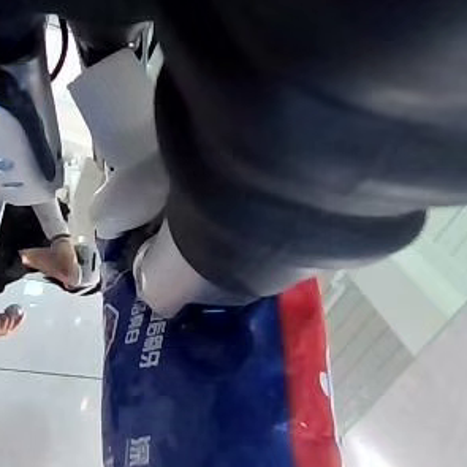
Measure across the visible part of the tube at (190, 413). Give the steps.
Real size ≈ 5.2 cm
Edges: (104, 414), (333, 413)
Size in the image = √((333 − 104)² + (414 − 413)²) = 229 px
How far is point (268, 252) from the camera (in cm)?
7.7
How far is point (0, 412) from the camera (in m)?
0.563
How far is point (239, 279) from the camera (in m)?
0.087
